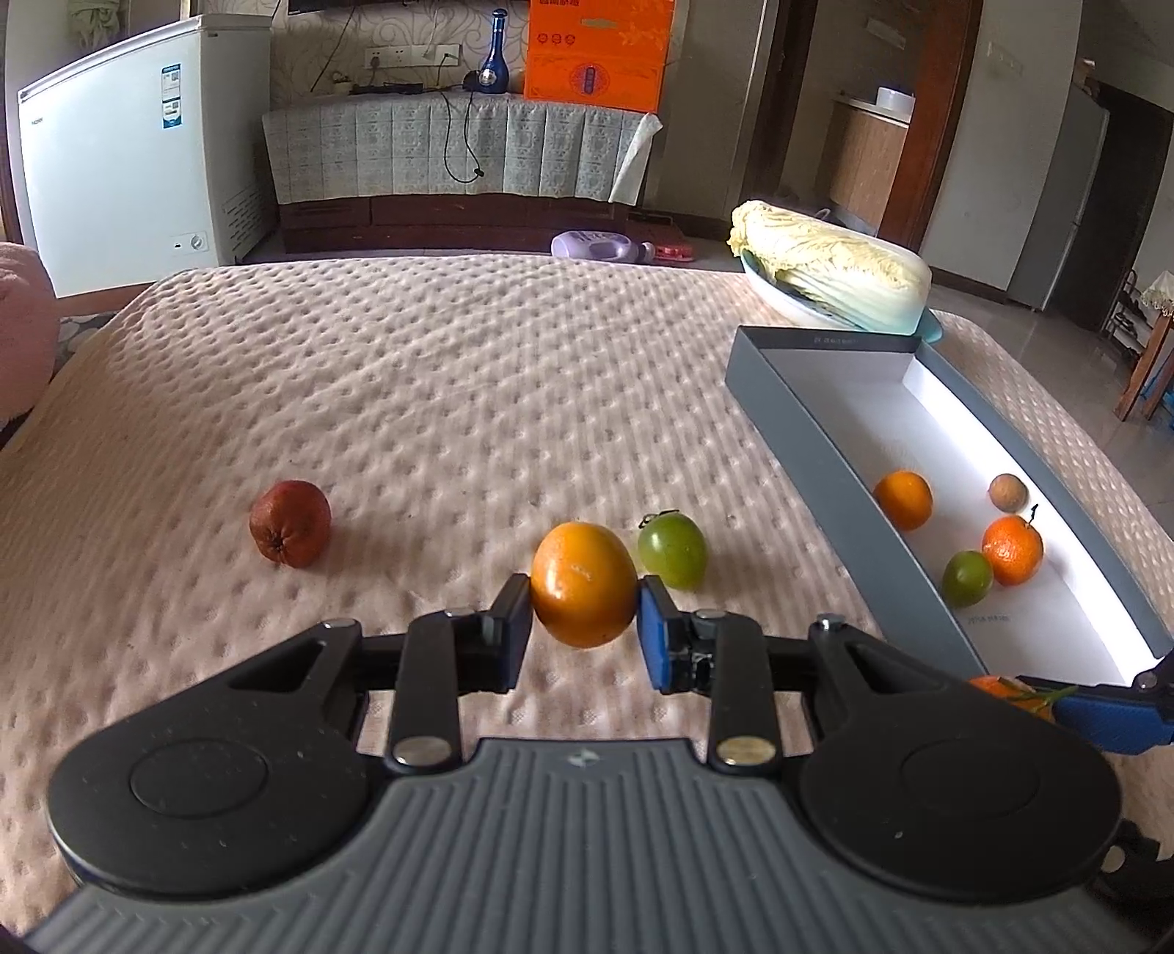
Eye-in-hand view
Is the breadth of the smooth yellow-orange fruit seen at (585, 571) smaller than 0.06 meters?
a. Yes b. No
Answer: a. Yes
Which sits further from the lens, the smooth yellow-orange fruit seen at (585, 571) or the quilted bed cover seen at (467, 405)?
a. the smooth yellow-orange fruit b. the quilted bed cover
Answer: b. the quilted bed cover
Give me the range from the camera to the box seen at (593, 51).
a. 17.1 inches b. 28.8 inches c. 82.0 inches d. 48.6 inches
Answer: d. 48.6 inches
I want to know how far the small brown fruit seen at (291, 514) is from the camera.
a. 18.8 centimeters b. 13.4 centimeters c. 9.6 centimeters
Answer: a. 18.8 centimeters
